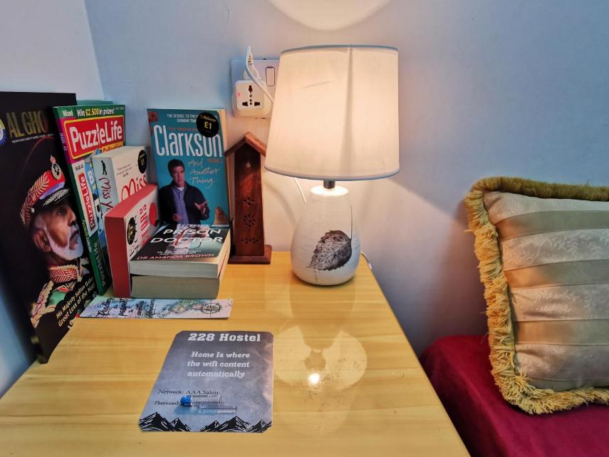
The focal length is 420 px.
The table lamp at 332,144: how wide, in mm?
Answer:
149 mm
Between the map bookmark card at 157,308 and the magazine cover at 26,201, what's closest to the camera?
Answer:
the magazine cover
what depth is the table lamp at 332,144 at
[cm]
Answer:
48 cm
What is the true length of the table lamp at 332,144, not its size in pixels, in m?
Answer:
0.28 m
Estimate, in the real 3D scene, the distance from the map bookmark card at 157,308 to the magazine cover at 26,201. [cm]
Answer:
20 cm
